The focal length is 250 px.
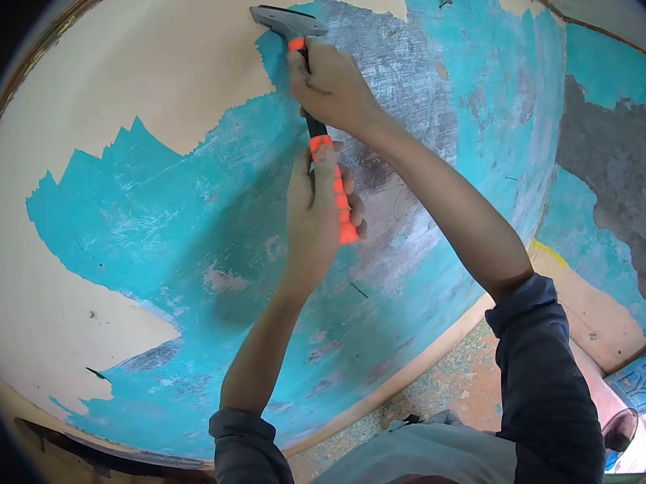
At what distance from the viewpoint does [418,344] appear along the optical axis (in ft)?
3.958

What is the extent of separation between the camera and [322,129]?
236mm

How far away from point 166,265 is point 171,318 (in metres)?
0.119

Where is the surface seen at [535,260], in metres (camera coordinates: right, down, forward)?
(1.906, 0.155, 1.636)

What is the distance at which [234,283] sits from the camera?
418mm

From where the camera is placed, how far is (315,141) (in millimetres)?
236

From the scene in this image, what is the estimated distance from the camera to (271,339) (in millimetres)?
259

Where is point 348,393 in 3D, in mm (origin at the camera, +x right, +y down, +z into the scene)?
(115, 760, 1081)

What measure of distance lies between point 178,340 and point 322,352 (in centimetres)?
43.7

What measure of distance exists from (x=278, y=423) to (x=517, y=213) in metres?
1.601

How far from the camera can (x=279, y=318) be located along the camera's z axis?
24.8cm

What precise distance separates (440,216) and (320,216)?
0.125 meters

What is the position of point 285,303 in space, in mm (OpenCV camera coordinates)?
(-38, 61, 243)

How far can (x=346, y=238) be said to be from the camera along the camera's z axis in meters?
0.244

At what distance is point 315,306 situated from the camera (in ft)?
1.877

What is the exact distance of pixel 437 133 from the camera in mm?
462

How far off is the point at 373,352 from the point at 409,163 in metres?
0.874
